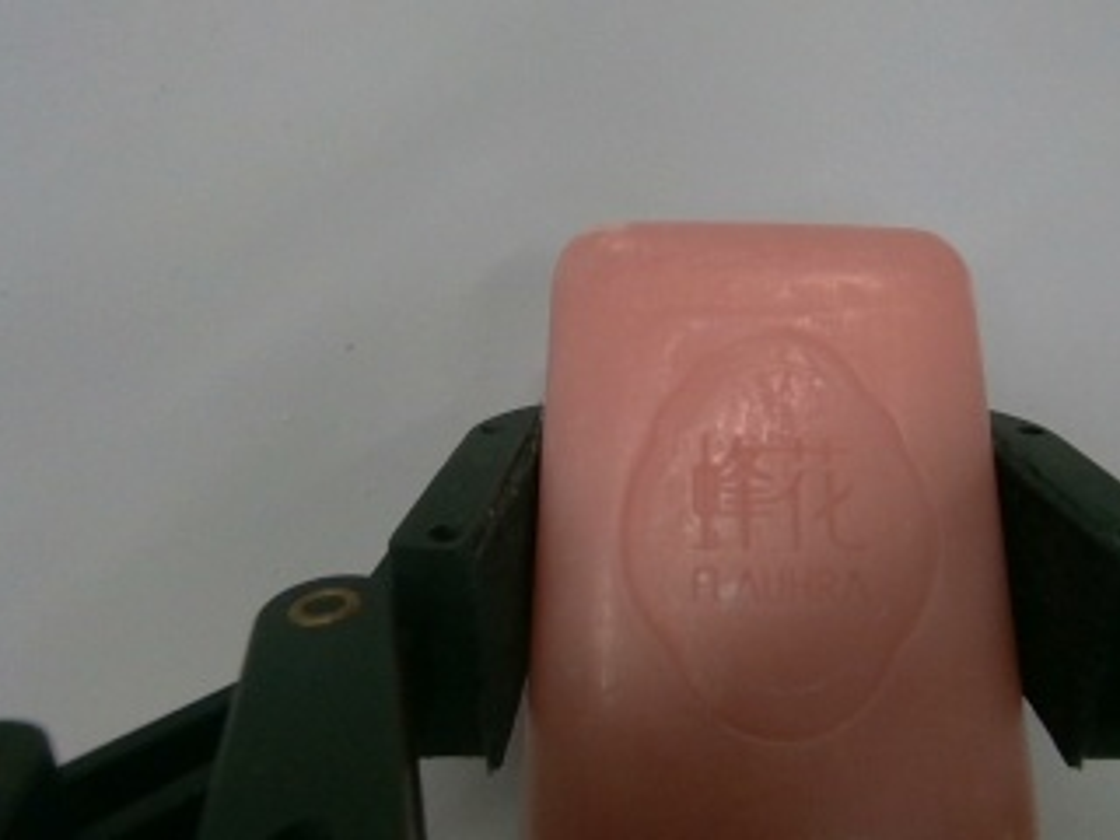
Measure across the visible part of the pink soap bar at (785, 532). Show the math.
Physical size ≈ 4.7 cm
Edge pixels: (540, 532), (999, 532)
Size in the image = 999 − 540 = 459 px
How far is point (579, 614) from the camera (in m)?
0.074
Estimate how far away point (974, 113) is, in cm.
12.9
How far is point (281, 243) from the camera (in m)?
0.119
